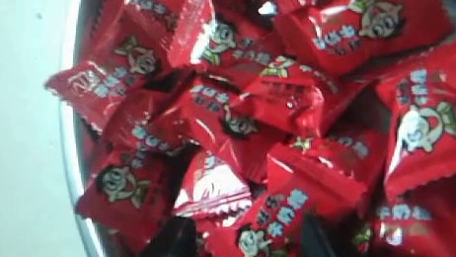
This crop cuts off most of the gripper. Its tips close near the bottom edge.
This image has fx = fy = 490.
<question>By how much, and which way, is the red candy at column 442, row 138 off to the side of the gripper?
a: 46 millimetres right b: 46 millimetres left</question>
<answer>a</answer>
<question>How far away along the pointing direction is the red candy at column 442, row 138 from the gripper fingertips?</question>
<answer>5 millimetres</answer>
